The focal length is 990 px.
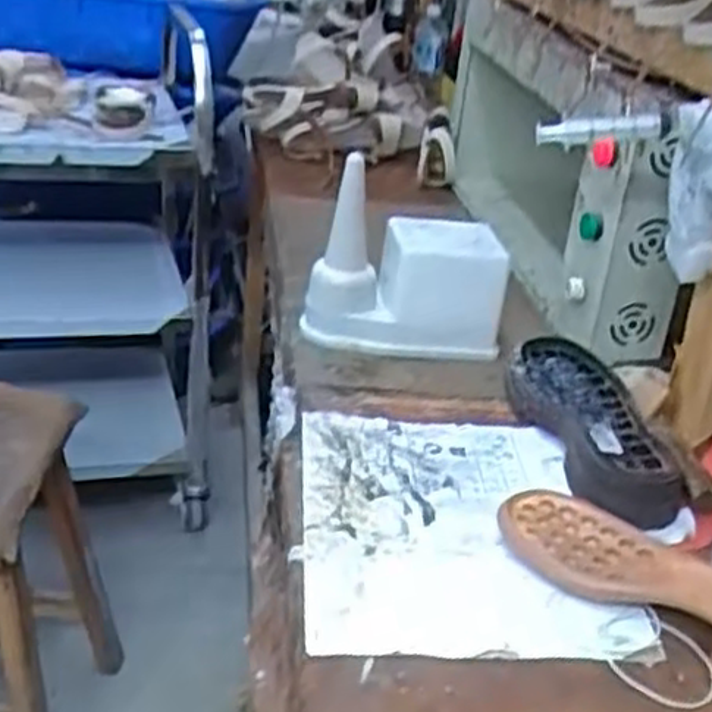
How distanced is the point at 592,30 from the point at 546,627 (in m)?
0.658

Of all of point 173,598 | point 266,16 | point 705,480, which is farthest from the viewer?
point 266,16

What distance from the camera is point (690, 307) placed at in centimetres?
86.3

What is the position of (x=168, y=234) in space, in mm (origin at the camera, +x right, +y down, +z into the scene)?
(-376, -243, 1999)

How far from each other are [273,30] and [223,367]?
94.2 cm

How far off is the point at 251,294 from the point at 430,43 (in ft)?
2.114

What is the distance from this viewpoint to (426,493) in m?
0.784

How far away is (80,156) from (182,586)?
0.731m

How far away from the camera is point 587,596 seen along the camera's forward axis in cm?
67.5

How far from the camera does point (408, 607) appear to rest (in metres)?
0.649

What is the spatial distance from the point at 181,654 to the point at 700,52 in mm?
1174

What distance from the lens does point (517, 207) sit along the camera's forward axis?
145.9 centimetres

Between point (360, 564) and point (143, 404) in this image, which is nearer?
point (360, 564)

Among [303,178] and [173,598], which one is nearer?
[303,178]

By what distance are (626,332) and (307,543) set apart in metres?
0.464

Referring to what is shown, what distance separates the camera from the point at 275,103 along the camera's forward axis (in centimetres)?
157.6

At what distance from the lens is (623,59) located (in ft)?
3.202

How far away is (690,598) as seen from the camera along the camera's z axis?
2.113ft

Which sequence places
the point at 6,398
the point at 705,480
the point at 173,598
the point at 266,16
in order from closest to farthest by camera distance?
the point at 705,480 < the point at 6,398 < the point at 173,598 < the point at 266,16

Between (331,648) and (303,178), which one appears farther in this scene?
(303,178)

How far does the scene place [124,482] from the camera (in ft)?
5.721

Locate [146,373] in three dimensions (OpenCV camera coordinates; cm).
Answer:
(-43.0, 3.7, 203.7)

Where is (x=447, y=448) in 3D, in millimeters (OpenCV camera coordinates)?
(77, 79, 835)
